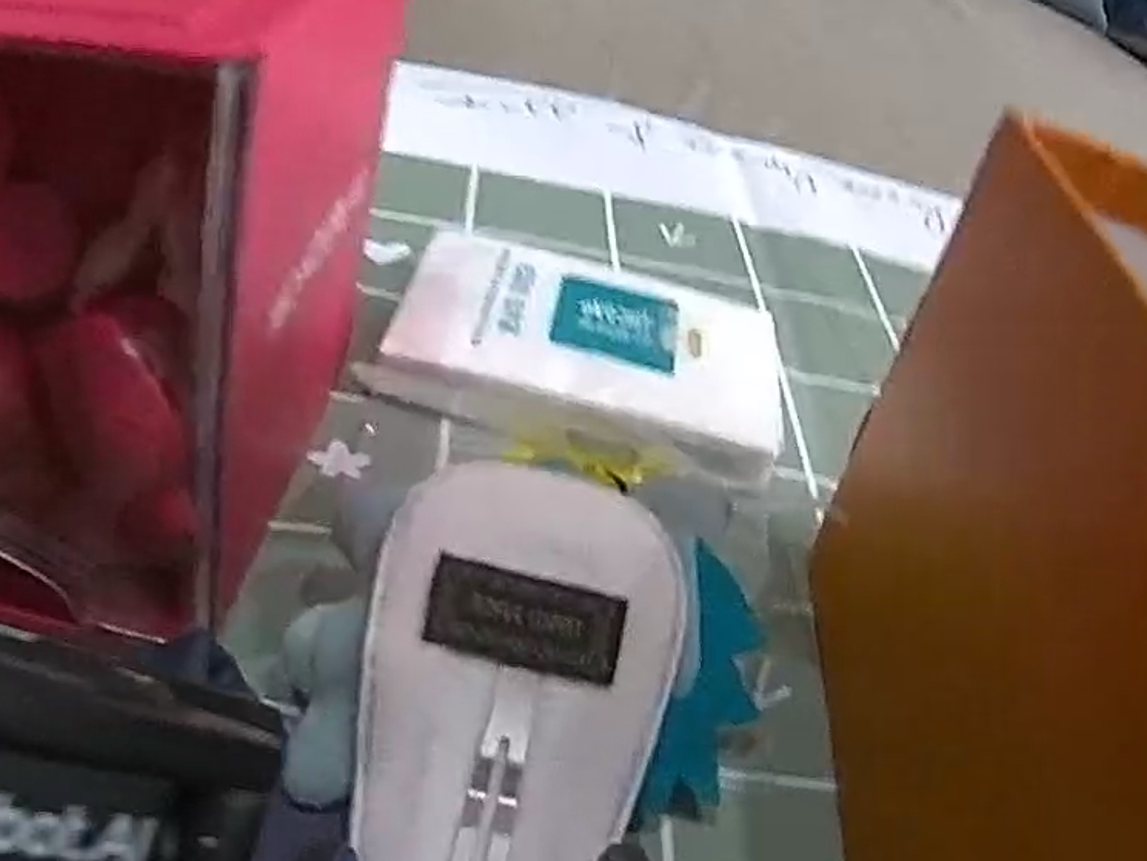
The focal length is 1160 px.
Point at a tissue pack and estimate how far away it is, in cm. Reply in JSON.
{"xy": [596, 347], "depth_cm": 27.3}
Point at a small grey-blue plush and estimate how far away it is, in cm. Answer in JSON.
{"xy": [327, 670], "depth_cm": 18.9}
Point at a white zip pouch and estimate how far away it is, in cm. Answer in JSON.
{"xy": [504, 793], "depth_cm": 17.8}
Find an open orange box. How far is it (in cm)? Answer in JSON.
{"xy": [1120, 639], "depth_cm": 12.7}
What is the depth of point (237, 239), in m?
0.154
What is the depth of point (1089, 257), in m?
0.146
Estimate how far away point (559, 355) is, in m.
0.268
